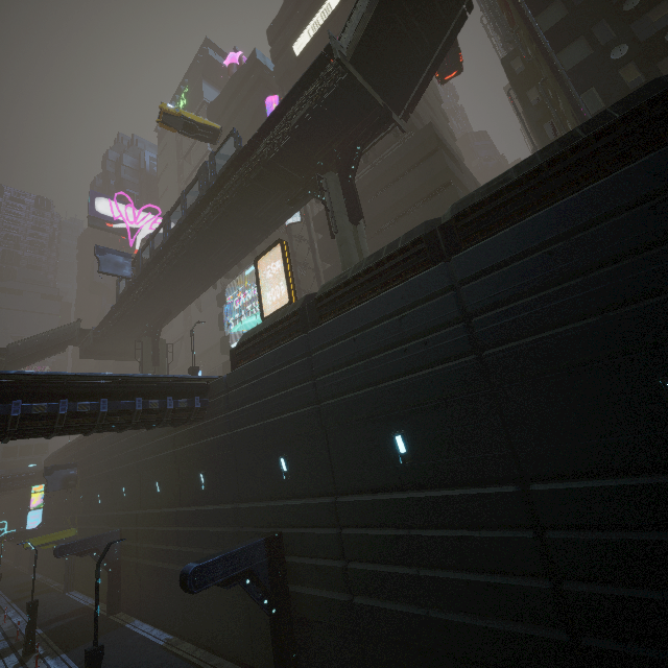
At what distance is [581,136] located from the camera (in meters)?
8.13

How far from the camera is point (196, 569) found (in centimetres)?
1016

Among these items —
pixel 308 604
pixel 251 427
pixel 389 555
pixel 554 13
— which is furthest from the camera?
pixel 554 13

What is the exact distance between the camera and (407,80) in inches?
666

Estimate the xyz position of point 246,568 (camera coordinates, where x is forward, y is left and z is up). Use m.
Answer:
(11.22, 2.93, -7.87)

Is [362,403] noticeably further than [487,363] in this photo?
Yes

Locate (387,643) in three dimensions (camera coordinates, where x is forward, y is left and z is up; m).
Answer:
(9.53, -1.53, -8.83)

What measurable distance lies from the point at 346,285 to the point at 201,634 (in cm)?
1763

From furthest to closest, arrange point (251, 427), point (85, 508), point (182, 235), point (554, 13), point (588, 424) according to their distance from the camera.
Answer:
point (85, 508), point (182, 235), point (554, 13), point (251, 427), point (588, 424)

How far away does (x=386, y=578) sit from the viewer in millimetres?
9555

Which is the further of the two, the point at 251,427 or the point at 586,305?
the point at 251,427

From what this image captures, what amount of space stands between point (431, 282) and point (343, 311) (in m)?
3.78

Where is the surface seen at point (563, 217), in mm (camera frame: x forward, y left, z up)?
(7672, -5262, 2673)

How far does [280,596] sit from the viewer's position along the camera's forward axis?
38.4ft

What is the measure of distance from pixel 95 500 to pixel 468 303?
34805mm

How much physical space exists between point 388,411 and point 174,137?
8115 cm

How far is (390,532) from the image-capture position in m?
9.67

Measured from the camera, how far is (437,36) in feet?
53.6

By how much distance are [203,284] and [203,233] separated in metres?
7.34

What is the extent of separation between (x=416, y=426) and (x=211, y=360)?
43.5 metres

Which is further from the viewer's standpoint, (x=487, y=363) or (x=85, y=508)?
(x=85, y=508)

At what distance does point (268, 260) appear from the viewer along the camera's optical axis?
110 feet

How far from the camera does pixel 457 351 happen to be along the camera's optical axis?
8945mm
